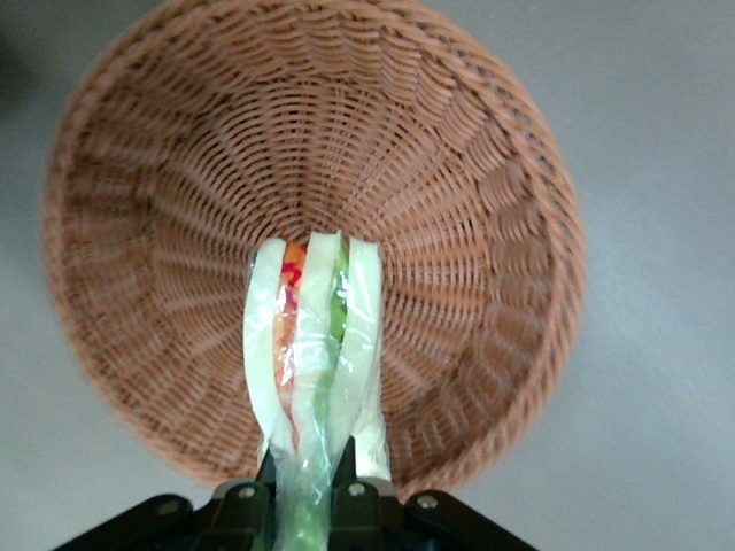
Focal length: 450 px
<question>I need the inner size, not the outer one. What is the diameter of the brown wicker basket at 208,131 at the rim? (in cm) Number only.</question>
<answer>26.7</answer>
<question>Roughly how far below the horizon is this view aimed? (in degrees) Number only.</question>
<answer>72</answer>
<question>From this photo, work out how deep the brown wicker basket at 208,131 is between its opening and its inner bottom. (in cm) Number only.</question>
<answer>4.3</answer>
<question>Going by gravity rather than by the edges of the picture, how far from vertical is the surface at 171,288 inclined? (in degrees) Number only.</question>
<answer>85</answer>
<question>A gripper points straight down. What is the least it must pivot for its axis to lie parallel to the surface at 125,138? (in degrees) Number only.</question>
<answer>32</answer>
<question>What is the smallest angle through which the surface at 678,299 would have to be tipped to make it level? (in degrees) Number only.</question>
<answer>0</answer>
